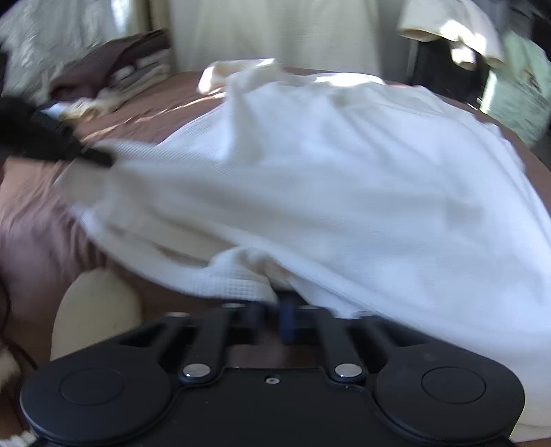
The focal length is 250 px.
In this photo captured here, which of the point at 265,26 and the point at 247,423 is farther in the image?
the point at 265,26

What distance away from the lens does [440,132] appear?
26.7 centimetres

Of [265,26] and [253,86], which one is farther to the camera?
[265,26]

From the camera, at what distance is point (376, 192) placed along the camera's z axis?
19.7 cm

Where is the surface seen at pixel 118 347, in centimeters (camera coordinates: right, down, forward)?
(-4.4, 3.1, 6.0)

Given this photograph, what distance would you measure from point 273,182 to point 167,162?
98mm

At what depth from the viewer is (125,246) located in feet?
0.554

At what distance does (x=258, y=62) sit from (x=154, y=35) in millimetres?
446

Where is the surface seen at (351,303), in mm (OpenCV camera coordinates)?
(47, 38, 143)

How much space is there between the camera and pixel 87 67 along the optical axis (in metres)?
0.446

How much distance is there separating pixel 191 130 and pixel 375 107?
0.294 meters

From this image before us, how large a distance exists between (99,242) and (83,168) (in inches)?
3.63

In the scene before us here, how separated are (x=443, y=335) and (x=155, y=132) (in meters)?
0.429

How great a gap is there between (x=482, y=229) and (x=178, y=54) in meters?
1.346

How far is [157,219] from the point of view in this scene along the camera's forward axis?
195 millimetres

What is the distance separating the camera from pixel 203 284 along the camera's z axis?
141 mm

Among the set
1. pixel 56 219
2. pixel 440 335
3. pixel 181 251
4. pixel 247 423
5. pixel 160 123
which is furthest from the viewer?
pixel 160 123

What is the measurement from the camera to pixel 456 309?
13.1 cm

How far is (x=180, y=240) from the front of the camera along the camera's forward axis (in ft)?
0.562

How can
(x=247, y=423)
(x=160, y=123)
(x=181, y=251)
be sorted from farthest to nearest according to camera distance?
(x=160, y=123) → (x=181, y=251) → (x=247, y=423)

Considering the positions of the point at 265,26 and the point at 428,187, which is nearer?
the point at 428,187

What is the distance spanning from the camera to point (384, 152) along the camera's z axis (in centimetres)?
26.5

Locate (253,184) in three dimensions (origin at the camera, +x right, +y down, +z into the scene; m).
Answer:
(-0.014, -0.042, 0.199)
